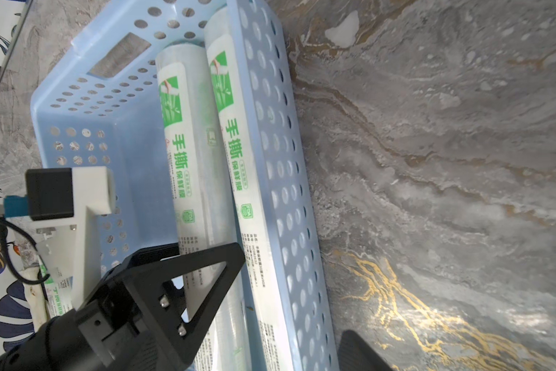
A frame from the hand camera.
**Question:** need to line up on the light-blue basket at (95, 116), how much each way
Give it in centimetres. Answer in JSON. Use signs: + is left and down.
**Answer:** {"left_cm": 18.3, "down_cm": -5.0}

